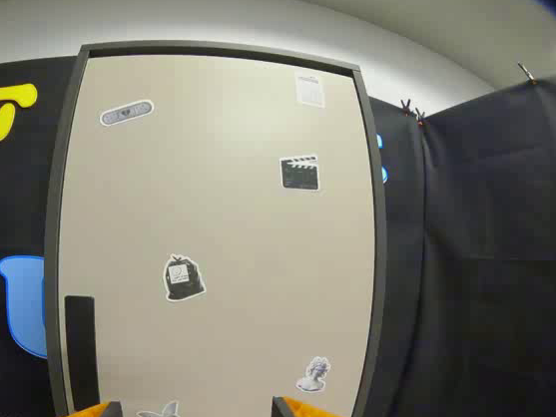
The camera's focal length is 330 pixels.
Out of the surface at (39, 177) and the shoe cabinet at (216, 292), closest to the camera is the shoe cabinet at (216, 292).
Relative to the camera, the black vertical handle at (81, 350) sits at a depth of 25.0 cm.
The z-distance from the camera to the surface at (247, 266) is 31.2 cm.
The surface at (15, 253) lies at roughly 59.1 cm from the camera.
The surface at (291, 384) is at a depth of 30.3 cm.
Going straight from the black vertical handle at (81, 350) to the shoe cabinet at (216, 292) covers 15.6 cm.
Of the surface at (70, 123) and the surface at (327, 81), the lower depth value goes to the surface at (70, 123).
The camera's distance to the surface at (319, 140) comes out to 36.1 cm.
